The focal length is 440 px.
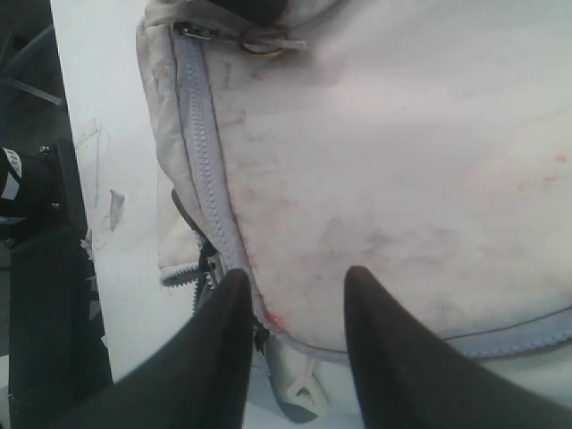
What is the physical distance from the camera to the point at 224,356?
0.08 m

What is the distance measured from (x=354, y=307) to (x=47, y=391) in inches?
20.49

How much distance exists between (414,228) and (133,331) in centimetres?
27.1

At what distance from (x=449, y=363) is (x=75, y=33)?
0.59m

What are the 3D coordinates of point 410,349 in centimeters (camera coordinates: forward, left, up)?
(7.7, -2.2, -2.7)

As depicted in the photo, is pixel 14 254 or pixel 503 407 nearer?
pixel 503 407

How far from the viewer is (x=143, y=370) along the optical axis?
0.07 m

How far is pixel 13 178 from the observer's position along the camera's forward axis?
429mm

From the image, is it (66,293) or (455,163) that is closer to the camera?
(455,163)

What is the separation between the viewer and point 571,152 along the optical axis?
0.659 ft

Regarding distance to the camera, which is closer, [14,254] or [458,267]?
[458,267]

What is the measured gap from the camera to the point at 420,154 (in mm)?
235

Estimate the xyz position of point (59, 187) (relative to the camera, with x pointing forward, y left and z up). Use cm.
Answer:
(46.3, 23.5, 1.0)

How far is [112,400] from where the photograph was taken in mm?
65

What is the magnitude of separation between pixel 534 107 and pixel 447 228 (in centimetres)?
7.0

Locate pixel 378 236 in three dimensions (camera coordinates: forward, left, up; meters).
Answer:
(0.233, -0.050, -0.021)

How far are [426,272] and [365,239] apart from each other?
0.04 m

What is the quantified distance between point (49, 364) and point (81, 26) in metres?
0.39

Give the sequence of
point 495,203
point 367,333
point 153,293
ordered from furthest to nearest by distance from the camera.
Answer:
point 153,293
point 495,203
point 367,333

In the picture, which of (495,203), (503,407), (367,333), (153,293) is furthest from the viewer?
(153,293)

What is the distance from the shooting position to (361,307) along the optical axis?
9.4 centimetres

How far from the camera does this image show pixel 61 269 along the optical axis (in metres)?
0.46

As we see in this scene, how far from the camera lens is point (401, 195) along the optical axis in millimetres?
234
